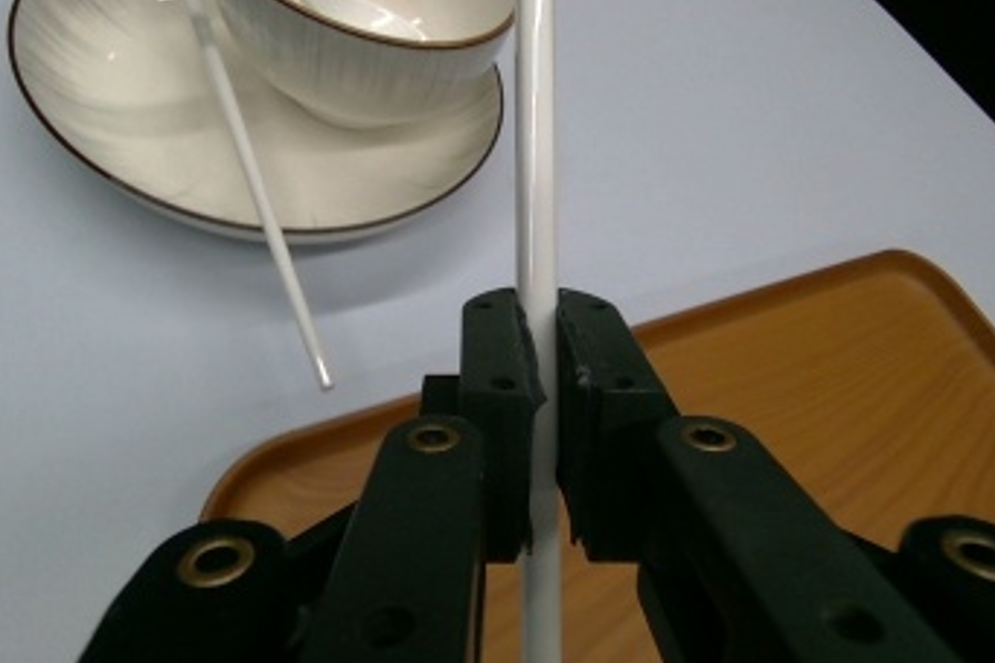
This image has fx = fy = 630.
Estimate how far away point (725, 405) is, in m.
0.26
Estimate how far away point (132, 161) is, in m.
0.23
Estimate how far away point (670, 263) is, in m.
0.29
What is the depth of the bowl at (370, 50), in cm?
22.4
